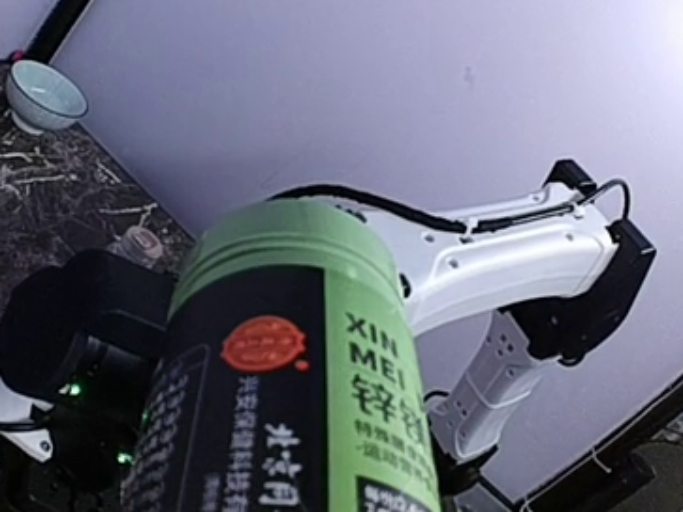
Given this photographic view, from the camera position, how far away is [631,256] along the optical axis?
1.321 ft

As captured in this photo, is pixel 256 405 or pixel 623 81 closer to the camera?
pixel 256 405

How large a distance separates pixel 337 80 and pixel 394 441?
2.532ft

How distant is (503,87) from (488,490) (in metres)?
0.575

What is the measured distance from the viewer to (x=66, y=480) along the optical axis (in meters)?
0.312

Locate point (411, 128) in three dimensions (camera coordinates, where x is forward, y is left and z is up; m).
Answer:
(0.813, -0.090, 0.161)

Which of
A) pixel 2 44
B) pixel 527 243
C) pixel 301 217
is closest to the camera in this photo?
pixel 301 217

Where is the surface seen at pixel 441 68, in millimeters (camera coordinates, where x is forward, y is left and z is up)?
(784, -129, 232)

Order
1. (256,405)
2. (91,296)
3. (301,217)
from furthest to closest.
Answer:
(91,296), (301,217), (256,405)

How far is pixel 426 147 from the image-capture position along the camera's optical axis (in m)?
0.816

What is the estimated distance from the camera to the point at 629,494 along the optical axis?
871 mm

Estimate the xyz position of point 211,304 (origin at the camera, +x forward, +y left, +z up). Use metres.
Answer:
(0.109, 0.022, -0.008)

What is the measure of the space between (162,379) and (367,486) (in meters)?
0.040

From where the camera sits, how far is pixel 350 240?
12.5 cm

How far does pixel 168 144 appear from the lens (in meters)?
0.892

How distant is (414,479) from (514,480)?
92.0 cm

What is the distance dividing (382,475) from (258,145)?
0.811 metres

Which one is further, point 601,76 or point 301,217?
point 601,76

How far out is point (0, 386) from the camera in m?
0.293

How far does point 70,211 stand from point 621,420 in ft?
2.565

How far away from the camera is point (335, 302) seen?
0.107 meters

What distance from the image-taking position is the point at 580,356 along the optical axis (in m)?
0.472

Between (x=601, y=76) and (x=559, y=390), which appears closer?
(x=601, y=76)
